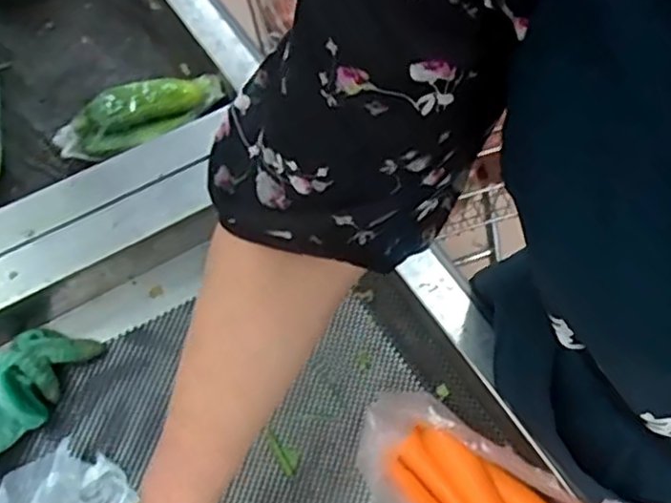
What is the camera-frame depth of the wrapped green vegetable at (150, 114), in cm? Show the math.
Opposite edges: (55, 147), (218, 76)
Physical size across the view ≈ 20.2 cm
Size in the image = √((218 - 55)² + (147 - 76)²) = 178 px
Focal length ≈ 670 px
Depth = focal length × physical size / size in the image = 670 × 20.2 / 178 = 76.0 cm
